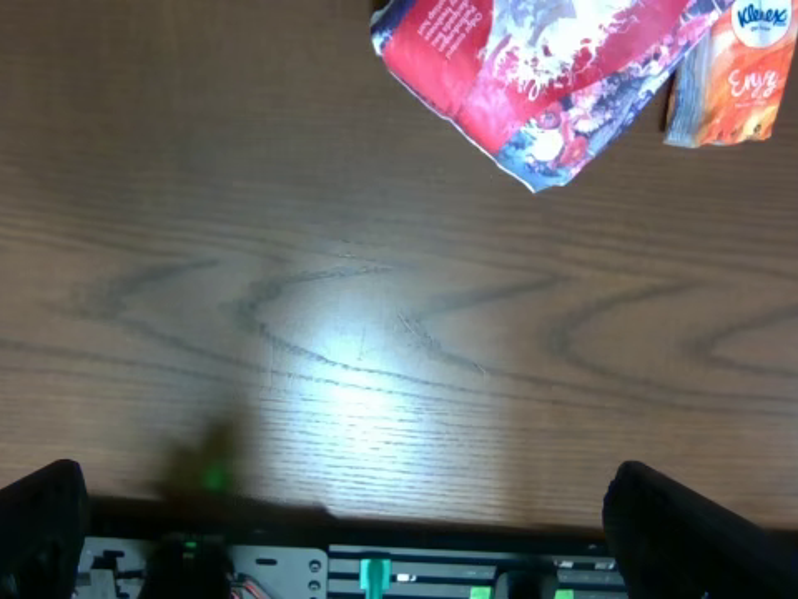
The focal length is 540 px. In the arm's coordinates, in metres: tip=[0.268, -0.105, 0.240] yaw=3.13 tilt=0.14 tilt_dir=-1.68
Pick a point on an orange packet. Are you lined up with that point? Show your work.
Orange packet: pixel (732, 72)
Where the gripper would land: (336, 226)
Offset right in the image ~ 0.197 m
Offset up in the image ~ 0.087 m
Image right, in the arm's axes = (cos(yaw), sin(yaw)) = (cos(3.13), sin(3.13)) = (-1.000, 0.012)
Image up, in the arm's axes = (-sin(yaw), cos(yaw)) = (-0.012, -1.000)
Move = offset right * image right + offset up * image up = 0.197 * (-1.000, 0.012) + 0.087 * (-0.012, -1.000) = (-0.198, -0.085) m
Goal = tip + move = (0.268, -0.105) + (-0.198, -0.085) = (0.070, -0.190) m
Distance to move = sqrt((-0.198)**2 + (-0.085)**2) = 0.215 m
Lined up (within 0.02 m)? 0.215 >= 0.02, so no
